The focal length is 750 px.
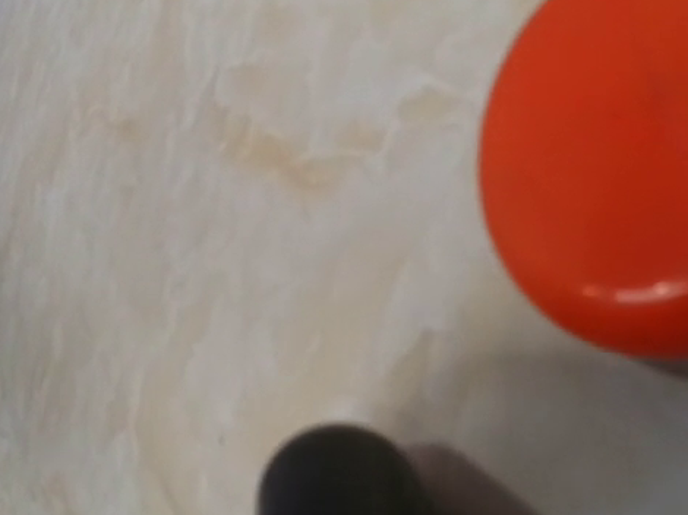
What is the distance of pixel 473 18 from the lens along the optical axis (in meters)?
0.124

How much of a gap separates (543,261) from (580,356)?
2.3 cm

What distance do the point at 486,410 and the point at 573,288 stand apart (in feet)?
0.120

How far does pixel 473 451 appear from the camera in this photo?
0.111m

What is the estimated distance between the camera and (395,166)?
135 millimetres

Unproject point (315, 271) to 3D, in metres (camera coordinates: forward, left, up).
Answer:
(0.149, 0.006, -0.003)

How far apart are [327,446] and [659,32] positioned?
0.216 feet

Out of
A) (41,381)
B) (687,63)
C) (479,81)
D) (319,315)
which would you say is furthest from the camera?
(41,381)

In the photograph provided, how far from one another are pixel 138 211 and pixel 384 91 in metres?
0.112

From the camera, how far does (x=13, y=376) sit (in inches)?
12.20

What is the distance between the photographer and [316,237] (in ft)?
0.493

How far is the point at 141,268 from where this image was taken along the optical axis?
216 mm

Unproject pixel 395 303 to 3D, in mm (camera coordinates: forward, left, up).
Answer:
(129, -9, -8)

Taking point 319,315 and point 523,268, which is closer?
point 523,268

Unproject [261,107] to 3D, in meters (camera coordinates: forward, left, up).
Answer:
(0.176, 0.020, 0.036)

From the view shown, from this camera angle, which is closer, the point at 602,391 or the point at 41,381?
the point at 602,391

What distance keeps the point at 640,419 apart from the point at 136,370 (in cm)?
15.2

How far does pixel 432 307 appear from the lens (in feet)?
0.401

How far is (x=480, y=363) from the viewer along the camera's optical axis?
0.112m

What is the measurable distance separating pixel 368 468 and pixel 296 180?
0.078 metres

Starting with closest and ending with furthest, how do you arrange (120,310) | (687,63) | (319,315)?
(687,63) < (319,315) < (120,310)

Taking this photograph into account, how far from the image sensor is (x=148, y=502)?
190 mm

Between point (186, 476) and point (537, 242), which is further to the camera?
point (186, 476)
